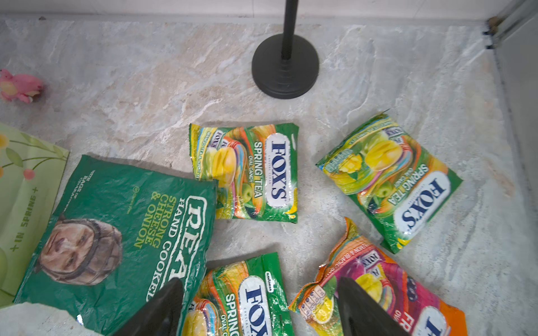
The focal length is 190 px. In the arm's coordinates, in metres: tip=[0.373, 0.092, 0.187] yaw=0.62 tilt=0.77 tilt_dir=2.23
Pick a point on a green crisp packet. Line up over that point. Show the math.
Green crisp packet: at (122, 232)
Where the gripper would land: (267, 258)
Offset right in the picture ≈ -0.196 m
Offset up in the picture ≈ 0.030 m
Picture right, in the arm's axes = (cos(yaw), sin(yaw)) = (cos(0.62), sin(0.62)) = (0.814, 0.581)
Picture up, in the arm's axes = (-sin(yaw), cos(yaw)) = (-0.581, 0.814)
Move = offset right × picture right + offset up × picture up = -0.196 × (0.814, 0.581) + 0.030 × (-0.581, 0.814) = (-0.177, -0.089) m
New position = tip + move = (0.373, 0.092) + (-0.177, -0.089) = (0.196, 0.003) m
Length of the move = √((-0.177)² + (-0.089)²) = 0.198 m
Lined up already (within 0.02 m)? 0.198 ≥ 0.02, so no
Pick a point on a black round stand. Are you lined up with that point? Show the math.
Black round stand: at (285, 67)
Where the gripper would land: (267, 258)
Offset right in the picture ≈ 0.032 m
Offset up in the picture ≈ 0.274 m
Picture right, in the arm's axes = (cos(yaw), sin(yaw)) = (cos(0.62), sin(0.62)) = (0.814, 0.581)
Picture up, in the arm's axes = (-sin(yaw), cos(yaw)) = (-0.581, 0.814)
Move = offset right × picture right + offset up × picture up = 0.032 × (0.814, 0.581) + 0.274 × (-0.581, 0.814) = (-0.133, 0.242) m
New position = tip + move = (0.373, 0.092) + (-0.133, 0.242) = (0.240, 0.334) m
Length of the move = √((-0.133)² + 0.242²) = 0.276 m
Lined up (within 0.02 m)? 0.276 ≥ 0.02, so no
